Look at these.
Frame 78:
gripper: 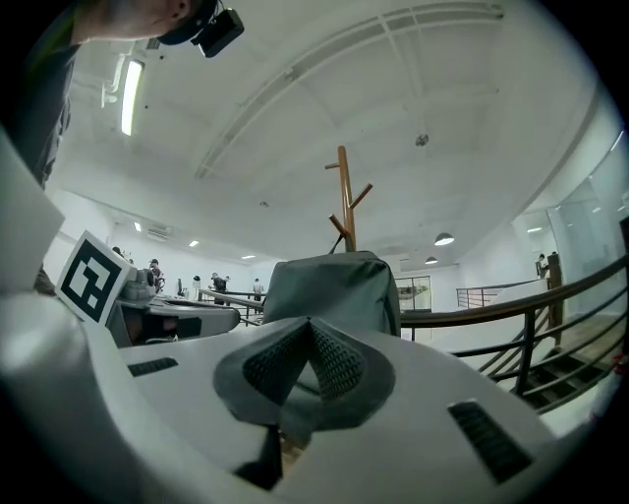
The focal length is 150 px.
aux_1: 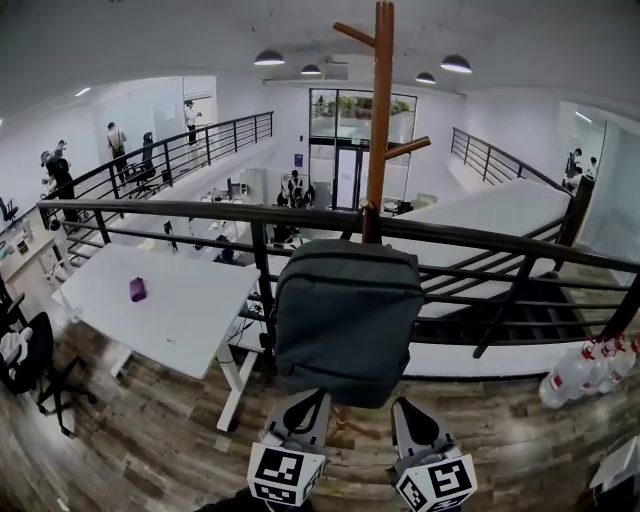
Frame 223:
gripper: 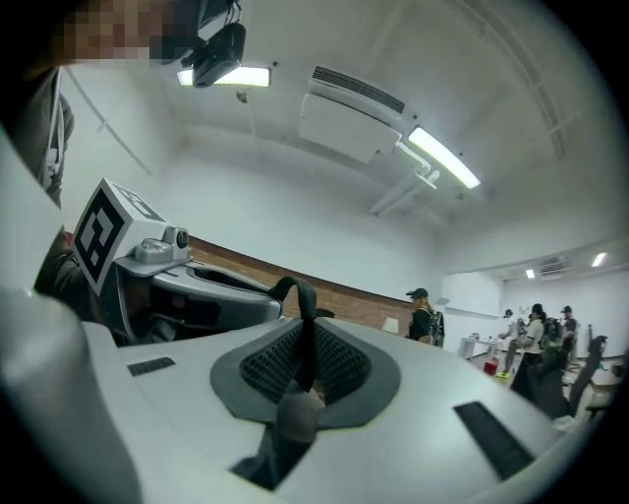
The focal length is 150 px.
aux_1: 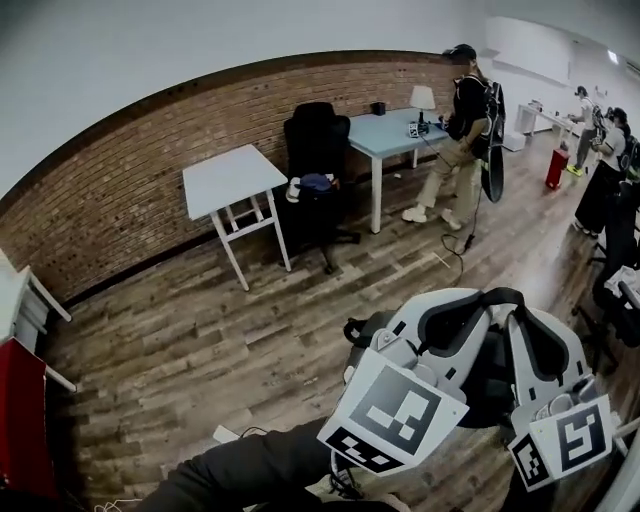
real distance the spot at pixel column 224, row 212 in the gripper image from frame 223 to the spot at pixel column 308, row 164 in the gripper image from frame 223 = 5.1 feet
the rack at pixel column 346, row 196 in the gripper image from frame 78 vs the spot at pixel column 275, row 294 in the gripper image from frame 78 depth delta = 0.5 feet
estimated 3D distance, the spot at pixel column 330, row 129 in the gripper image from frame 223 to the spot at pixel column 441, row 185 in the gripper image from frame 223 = 6.6 feet
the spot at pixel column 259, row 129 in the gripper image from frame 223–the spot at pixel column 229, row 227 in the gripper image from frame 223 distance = 5.1 feet
